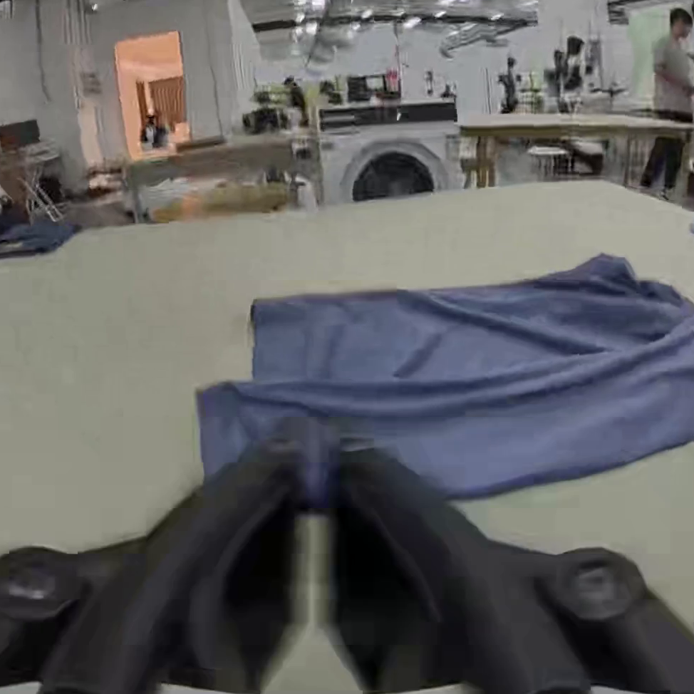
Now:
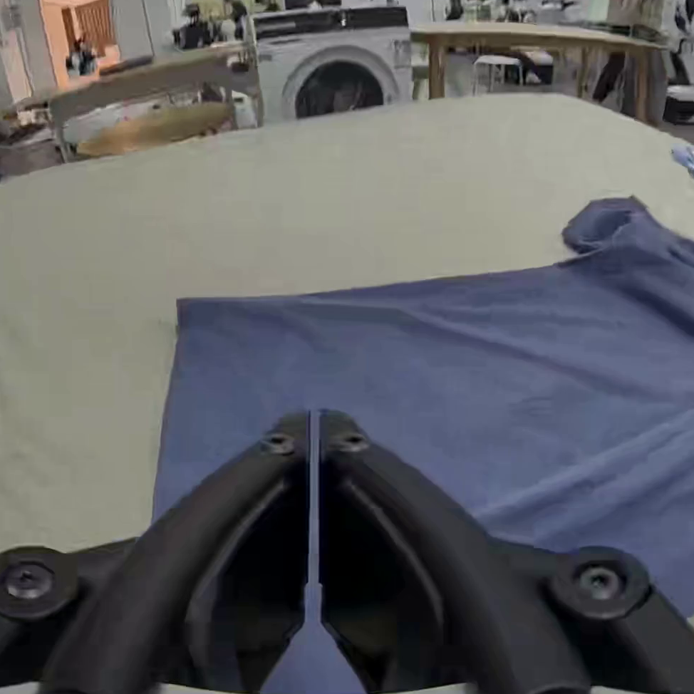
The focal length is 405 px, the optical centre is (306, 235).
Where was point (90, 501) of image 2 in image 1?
[161, 449]
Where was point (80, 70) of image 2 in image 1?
[153, 143]
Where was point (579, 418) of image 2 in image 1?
[558, 419]
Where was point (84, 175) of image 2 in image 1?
[160, 231]
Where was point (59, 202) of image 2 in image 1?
[141, 251]
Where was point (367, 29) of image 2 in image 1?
[420, 123]
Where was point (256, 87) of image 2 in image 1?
[318, 173]
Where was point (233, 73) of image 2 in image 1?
[297, 159]
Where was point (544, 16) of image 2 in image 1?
[592, 105]
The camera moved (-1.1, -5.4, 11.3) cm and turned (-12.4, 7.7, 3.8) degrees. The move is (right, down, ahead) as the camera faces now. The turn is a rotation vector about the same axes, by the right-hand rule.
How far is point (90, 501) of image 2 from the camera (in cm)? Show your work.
In image 1: (161, 449)
Lens distortion: too large to triangulate
Estimated depth ≈ 21.4 cm
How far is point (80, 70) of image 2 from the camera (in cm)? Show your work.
In image 1: (153, 143)
Lens distortion: too large to triangulate
Estimated depth ≈ 284.6 cm
